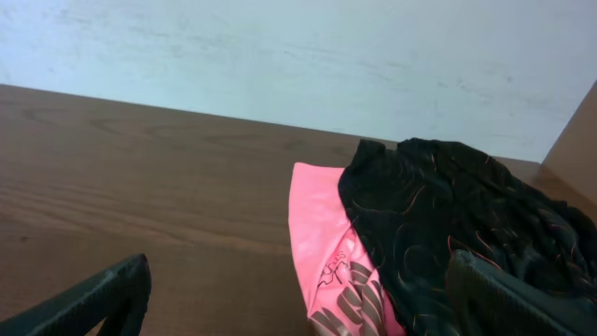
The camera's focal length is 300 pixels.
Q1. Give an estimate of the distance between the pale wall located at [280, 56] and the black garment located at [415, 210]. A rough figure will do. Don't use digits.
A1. fourteen inches

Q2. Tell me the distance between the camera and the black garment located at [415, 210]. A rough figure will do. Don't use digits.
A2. fifteen inches

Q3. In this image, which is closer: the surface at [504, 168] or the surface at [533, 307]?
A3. the surface at [533, 307]

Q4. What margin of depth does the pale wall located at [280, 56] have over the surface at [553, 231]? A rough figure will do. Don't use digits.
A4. seven inches

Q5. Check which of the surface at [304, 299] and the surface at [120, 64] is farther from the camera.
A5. the surface at [120, 64]

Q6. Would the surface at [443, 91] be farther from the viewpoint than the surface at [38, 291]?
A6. yes

